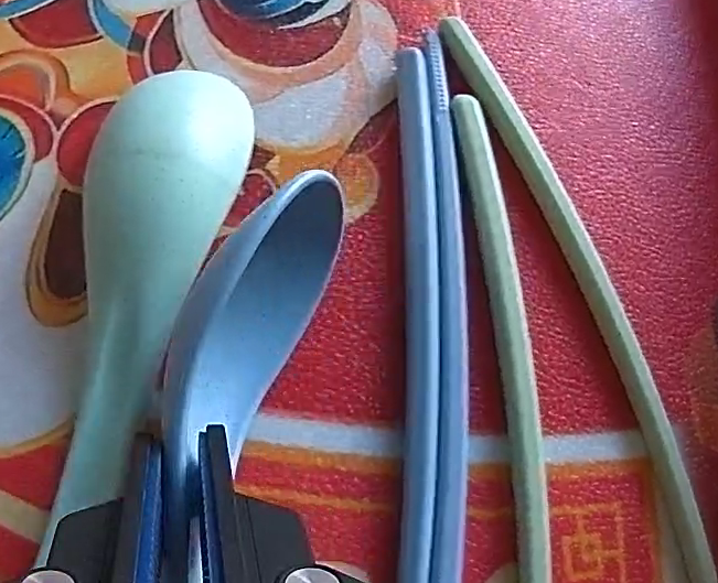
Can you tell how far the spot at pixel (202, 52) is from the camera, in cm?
17.0 cm
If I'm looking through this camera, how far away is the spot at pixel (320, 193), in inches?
5.5 in
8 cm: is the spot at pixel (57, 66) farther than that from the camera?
yes
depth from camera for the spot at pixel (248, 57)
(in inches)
6.7 in
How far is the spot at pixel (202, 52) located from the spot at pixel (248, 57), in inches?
0.5 in
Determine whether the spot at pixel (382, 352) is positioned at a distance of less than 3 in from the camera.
no
